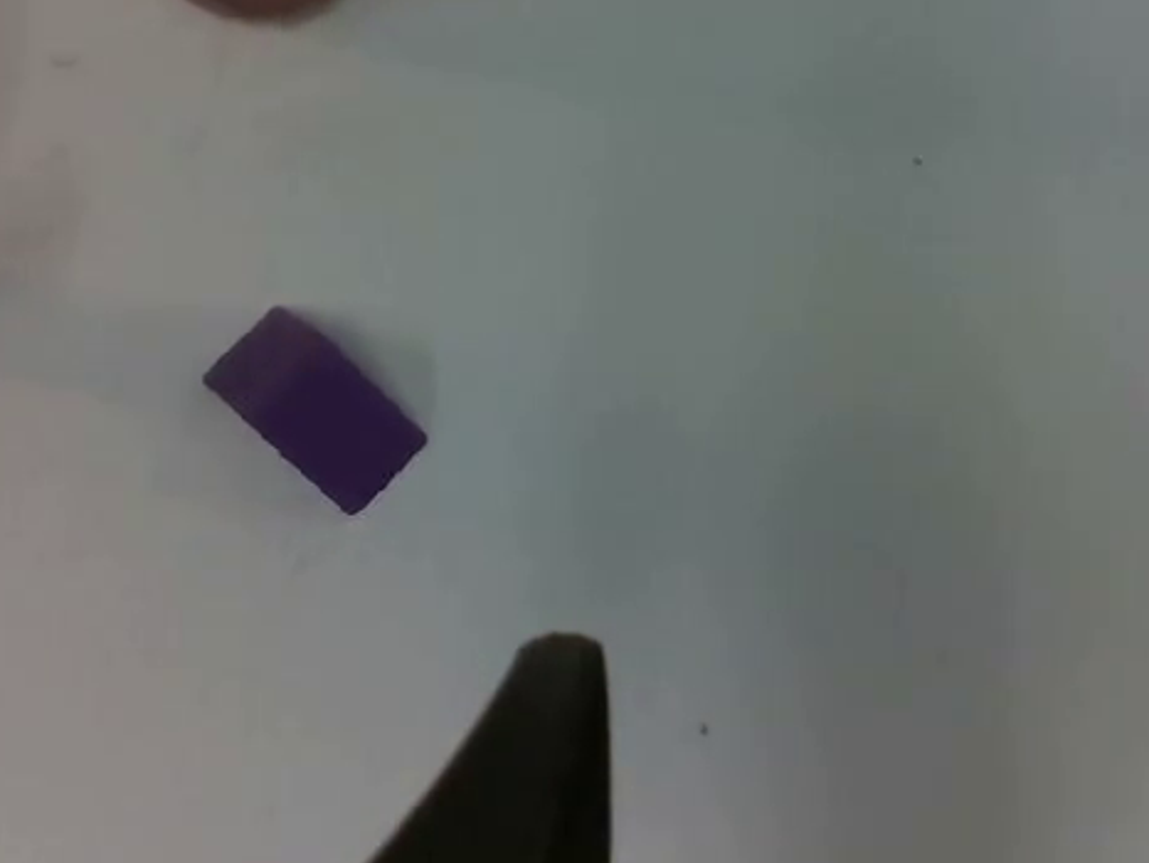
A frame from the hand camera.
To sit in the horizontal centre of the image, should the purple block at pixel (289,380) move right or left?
right
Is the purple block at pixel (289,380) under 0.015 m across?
no
